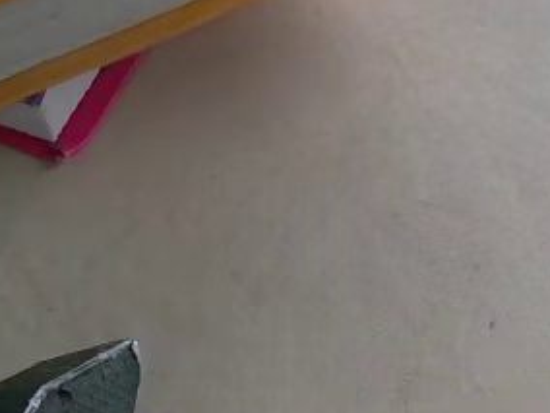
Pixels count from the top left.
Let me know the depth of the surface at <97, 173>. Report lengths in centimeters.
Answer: 19.4 centimeters
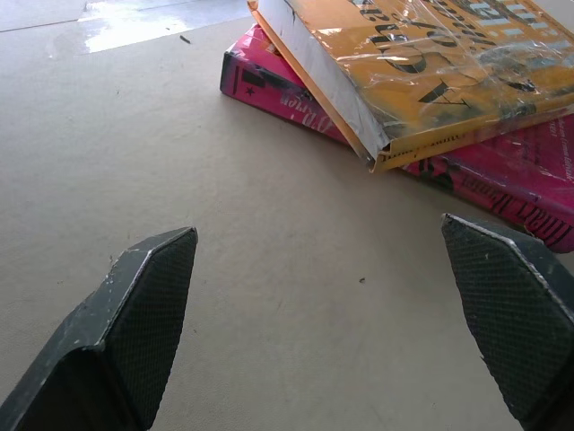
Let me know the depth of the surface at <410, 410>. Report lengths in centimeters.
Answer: 11.7 centimeters
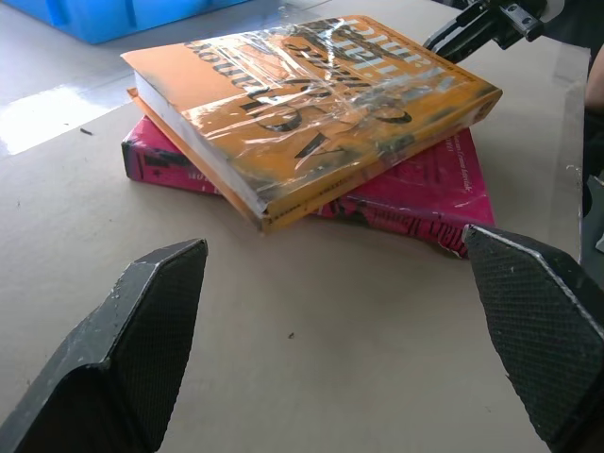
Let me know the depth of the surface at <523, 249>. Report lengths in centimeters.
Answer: 7.7 centimeters
